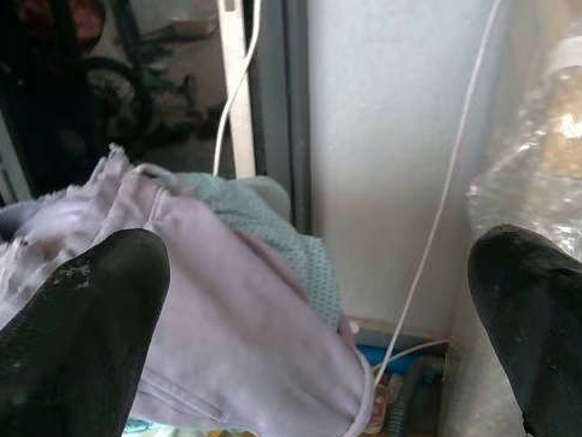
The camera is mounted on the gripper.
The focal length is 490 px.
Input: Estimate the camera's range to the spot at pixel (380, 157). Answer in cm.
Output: Close to 92.7 cm.
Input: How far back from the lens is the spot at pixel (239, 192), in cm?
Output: Maybe 46.8 cm.
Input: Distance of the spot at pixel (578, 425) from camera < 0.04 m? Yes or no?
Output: No.
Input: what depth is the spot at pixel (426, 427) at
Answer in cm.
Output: That's 95.0 cm.
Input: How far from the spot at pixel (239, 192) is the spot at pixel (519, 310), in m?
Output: Looks like 0.396 m.
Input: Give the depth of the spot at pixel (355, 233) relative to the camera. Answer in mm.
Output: 1015 mm or so.
